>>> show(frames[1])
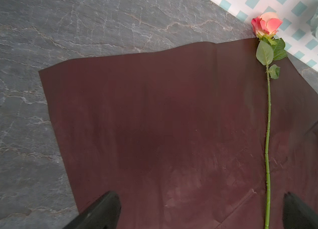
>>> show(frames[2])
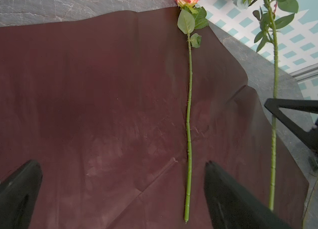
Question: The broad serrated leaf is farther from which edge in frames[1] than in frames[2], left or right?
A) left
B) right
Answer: A

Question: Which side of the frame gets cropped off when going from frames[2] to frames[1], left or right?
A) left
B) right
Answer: B

